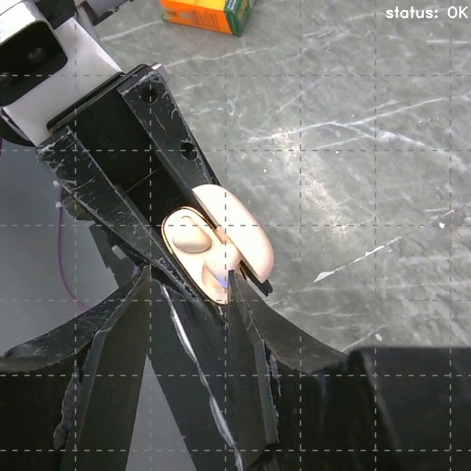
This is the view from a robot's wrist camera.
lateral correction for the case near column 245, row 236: Right
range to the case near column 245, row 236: 167 mm
